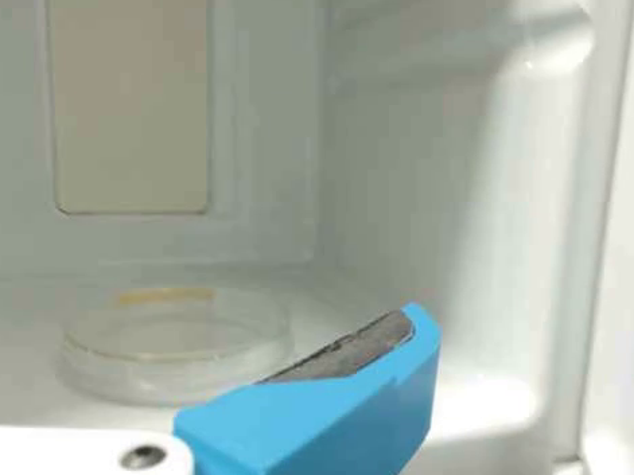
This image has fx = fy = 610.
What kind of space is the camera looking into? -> It is looking into a white, box-like compartment with smooth walls.
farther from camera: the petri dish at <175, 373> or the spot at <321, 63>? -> The spot at <321, 63>.
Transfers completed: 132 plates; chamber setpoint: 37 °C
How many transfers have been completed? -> 132 plates have been transferred.
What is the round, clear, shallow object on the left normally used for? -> Growing cell or microbe cultures
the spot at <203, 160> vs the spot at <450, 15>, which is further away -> The spot at <203, 160>.
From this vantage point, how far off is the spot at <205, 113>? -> Roughly 412 mm.
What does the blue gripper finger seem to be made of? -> It seems to be made of plastic, with a dark grey pad on it.
